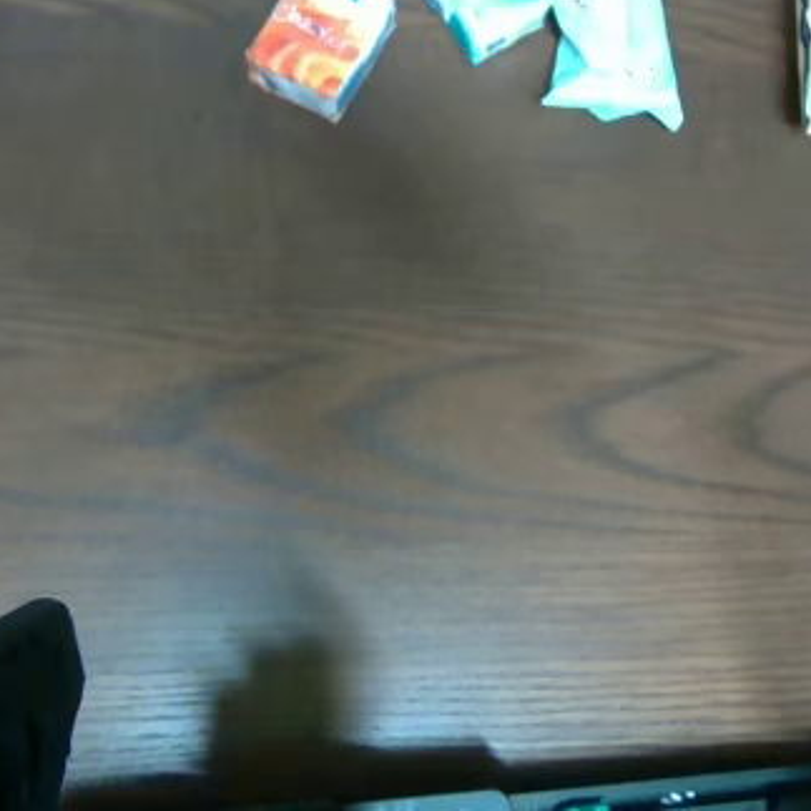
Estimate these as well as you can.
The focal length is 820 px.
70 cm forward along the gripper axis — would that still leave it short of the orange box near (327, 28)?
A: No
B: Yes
A
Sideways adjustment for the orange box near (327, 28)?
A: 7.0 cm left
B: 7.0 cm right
A
